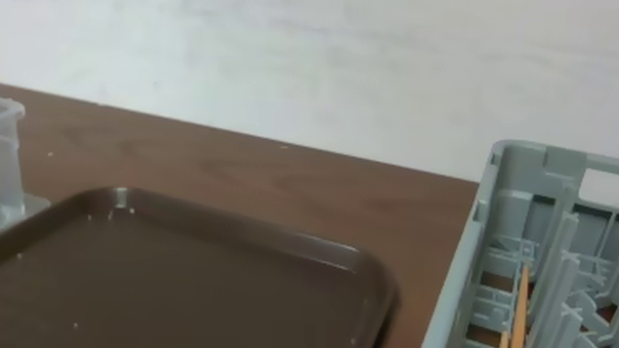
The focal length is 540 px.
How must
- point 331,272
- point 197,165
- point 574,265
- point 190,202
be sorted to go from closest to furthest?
1. point 574,265
2. point 331,272
3. point 190,202
4. point 197,165

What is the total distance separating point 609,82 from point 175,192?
16.84 inches

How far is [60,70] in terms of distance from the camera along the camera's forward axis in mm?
761

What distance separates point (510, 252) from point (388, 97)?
23.1 cm

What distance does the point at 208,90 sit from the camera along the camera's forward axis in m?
0.683

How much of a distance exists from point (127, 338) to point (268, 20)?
405mm

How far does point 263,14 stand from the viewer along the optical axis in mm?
623

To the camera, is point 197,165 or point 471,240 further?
point 197,165

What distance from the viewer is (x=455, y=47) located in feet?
1.843

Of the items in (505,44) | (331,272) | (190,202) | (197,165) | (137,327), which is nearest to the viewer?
(137,327)

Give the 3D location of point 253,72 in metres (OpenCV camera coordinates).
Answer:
(-0.067, -0.120, 0.653)

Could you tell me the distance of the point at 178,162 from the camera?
59.2cm

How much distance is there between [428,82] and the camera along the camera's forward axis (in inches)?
22.95

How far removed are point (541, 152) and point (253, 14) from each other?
0.354 meters

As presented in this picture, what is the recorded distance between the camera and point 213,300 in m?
0.379

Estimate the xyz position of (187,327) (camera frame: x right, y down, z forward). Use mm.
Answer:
(-82, 102, 352)

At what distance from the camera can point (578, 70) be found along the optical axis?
529mm

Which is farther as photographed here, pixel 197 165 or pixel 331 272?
pixel 197 165

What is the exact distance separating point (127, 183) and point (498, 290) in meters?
0.360

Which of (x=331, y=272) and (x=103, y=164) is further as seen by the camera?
(x=103, y=164)

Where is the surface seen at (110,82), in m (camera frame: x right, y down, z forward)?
(-0.270, -0.123, 0.736)

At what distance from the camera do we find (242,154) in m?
0.628

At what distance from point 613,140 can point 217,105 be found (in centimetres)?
44.2
